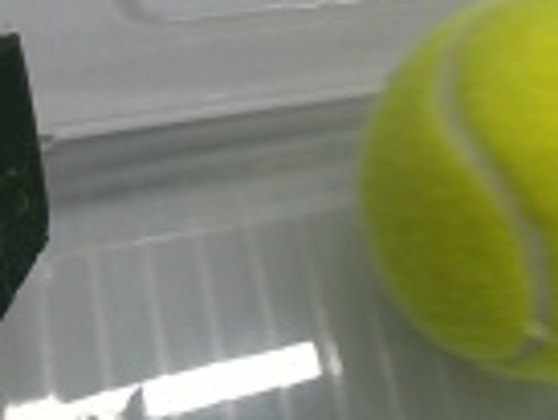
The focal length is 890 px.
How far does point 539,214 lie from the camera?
0.392 feet

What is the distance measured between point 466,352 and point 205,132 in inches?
3.07

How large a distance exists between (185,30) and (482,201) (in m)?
0.097

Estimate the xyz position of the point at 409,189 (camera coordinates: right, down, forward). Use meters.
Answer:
(0.020, -0.003, 0.132)

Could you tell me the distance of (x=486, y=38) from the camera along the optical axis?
5.11 inches

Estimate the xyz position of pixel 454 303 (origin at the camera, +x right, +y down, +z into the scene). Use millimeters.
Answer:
(27, 14, 134)

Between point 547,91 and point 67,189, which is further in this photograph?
point 67,189

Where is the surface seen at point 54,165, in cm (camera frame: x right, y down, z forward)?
(-4.6, -1.0, 18.7)

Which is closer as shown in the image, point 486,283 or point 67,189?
point 486,283

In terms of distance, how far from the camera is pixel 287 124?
0.194 m

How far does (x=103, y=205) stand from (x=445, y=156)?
84mm

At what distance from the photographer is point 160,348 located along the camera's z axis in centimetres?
17.5

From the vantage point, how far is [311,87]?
197 mm

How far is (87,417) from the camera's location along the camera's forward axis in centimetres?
17.0

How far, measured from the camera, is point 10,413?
0.557ft

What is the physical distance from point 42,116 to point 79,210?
2.2 centimetres

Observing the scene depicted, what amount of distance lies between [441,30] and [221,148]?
66mm

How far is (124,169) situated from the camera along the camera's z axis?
0.616 feet

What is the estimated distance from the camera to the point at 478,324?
0.133 metres

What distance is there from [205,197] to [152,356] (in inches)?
1.35

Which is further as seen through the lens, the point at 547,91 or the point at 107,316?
the point at 107,316
